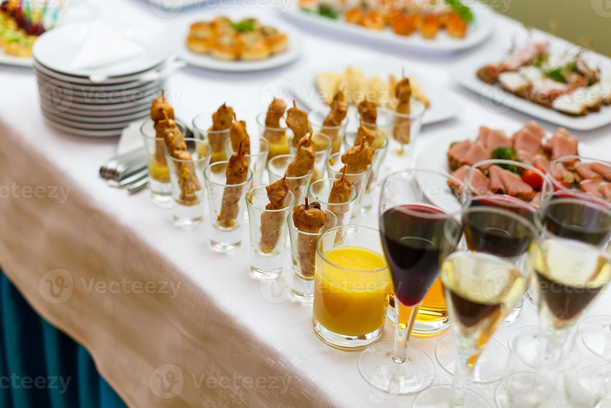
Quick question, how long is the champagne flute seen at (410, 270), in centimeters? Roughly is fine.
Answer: I make the champagne flute seen at (410, 270) about 17 cm.
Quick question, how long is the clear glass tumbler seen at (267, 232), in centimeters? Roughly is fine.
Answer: I make the clear glass tumbler seen at (267, 232) about 8 cm.
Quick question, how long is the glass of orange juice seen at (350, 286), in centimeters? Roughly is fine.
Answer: I make the glass of orange juice seen at (350, 286) about 10 cm.
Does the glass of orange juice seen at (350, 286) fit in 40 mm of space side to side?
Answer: no
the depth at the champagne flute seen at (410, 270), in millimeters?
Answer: It's about 643 mm away.
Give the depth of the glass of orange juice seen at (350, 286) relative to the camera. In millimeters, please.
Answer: It's roughly 688 mm from the lens.
